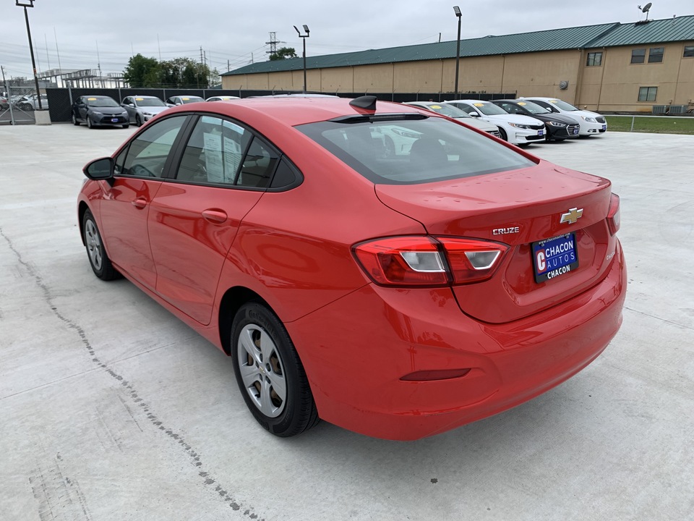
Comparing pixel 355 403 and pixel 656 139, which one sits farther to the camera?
pixel 656 139

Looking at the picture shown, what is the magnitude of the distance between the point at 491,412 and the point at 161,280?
2.27m

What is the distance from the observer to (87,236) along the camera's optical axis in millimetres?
4934

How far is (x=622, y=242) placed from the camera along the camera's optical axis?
5.92 meters

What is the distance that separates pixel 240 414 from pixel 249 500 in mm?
644

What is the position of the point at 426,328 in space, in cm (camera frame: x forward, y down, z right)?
(191, 24, 28)

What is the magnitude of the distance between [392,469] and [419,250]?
1.12 metres

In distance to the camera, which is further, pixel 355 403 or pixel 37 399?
pixel 37 399

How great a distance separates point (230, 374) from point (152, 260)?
0.94 metres

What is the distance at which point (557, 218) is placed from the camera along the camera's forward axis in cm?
218

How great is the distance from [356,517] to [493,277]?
1111mm

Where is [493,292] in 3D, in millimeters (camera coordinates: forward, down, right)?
(2021, 121, 553)

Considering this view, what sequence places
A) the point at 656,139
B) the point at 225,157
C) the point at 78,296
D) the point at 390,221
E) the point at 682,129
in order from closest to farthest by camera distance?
the point at 390,221, the point at 225,157, the point at 78,296, the point at 656,139, the point at 682,129

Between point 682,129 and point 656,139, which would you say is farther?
point 682,129

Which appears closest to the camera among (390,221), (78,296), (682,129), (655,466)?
(390,221)

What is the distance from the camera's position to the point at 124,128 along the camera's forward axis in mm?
24719

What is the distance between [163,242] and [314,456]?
1600 millimetres

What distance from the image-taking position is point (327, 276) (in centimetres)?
210

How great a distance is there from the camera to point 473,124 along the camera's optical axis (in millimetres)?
15531

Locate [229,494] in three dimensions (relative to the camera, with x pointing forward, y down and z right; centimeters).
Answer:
(229, 100, -50)

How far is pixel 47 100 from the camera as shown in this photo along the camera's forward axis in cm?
2894

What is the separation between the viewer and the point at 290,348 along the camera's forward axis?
232 cm

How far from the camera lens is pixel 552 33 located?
169 ft
